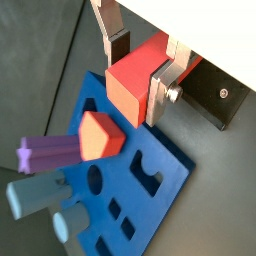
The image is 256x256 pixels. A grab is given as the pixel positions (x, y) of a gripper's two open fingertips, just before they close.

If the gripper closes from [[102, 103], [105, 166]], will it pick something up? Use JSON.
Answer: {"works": true}

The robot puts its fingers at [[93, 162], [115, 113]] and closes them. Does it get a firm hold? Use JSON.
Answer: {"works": true}

